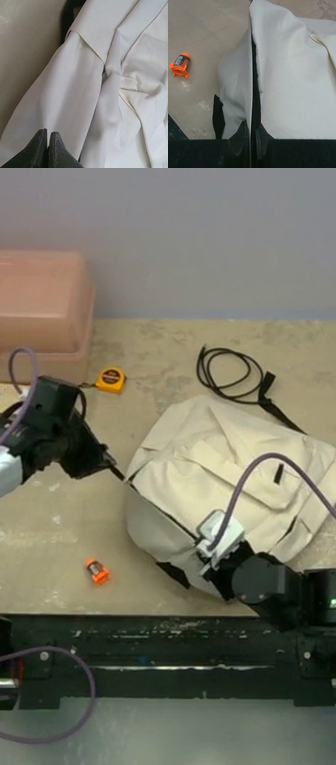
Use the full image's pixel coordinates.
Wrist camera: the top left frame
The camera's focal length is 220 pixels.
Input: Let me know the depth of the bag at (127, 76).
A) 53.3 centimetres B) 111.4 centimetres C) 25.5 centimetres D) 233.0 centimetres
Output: C
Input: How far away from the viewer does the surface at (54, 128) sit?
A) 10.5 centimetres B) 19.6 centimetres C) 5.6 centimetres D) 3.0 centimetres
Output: B
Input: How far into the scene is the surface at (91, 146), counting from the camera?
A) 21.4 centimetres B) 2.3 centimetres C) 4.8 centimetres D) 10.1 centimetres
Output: A
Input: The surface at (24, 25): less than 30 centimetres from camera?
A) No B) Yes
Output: B
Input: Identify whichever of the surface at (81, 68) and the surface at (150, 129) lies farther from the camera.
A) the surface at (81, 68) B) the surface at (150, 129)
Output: B
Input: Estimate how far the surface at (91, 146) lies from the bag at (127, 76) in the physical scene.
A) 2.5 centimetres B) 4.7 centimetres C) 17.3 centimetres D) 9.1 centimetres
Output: D
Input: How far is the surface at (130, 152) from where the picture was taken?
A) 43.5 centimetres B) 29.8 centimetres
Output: B
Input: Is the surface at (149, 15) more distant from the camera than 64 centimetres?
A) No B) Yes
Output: A
